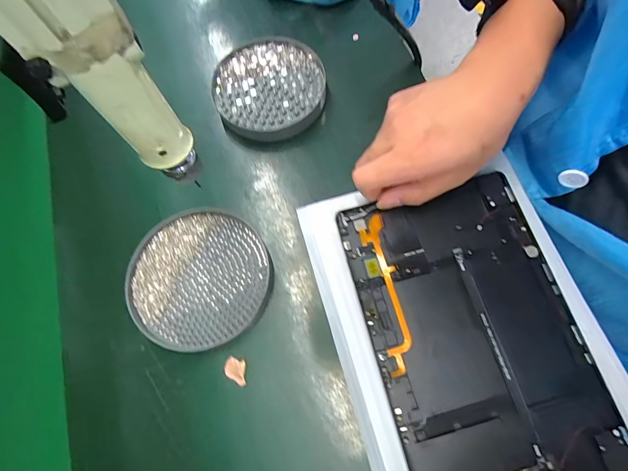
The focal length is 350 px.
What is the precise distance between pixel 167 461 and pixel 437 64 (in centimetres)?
138.0

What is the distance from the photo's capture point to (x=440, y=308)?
0.911 ft

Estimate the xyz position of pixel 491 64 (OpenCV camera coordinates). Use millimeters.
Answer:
(133, -128, 251)

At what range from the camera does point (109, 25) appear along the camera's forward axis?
0.149 metres

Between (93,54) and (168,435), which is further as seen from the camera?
(168,435)

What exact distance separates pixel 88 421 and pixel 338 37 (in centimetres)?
43.1

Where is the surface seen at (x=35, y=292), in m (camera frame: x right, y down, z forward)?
(-0.300, 0.060, 0.396)

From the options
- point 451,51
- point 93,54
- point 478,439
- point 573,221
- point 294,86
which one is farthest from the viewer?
point 451,51

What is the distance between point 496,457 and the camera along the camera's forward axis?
24.9 cm

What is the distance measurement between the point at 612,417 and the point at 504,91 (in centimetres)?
24.7

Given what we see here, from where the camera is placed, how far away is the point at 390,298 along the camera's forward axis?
28.1cm

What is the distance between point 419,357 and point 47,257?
15.61 inches

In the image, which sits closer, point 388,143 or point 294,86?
point 388,143

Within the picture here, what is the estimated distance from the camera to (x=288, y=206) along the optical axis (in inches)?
12.74

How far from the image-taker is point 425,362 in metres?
0.267

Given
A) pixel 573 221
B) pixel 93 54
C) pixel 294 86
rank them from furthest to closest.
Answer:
pixel 294 86 > pixel 573 221 > pixel 93 54

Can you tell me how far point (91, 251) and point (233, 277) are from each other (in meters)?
0.205

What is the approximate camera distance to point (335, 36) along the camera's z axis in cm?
39.0

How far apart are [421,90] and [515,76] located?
0.221 feet

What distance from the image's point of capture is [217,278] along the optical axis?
30.1 centimetres

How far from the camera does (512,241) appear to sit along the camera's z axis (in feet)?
0.952

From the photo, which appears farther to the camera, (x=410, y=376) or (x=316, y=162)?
(x=316, y=162)

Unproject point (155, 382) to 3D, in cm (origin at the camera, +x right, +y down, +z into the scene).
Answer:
(-12.3, 11.4, 28.6)
